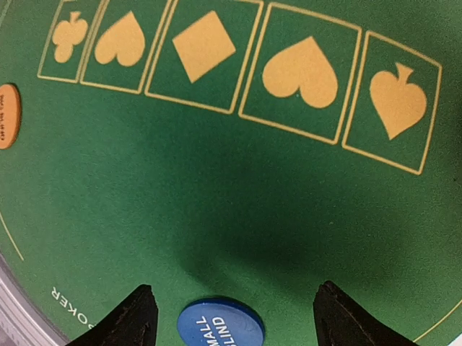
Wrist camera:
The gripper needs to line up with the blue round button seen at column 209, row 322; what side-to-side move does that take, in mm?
13 mm left
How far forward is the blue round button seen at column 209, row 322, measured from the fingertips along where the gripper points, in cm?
about 0.7 cm
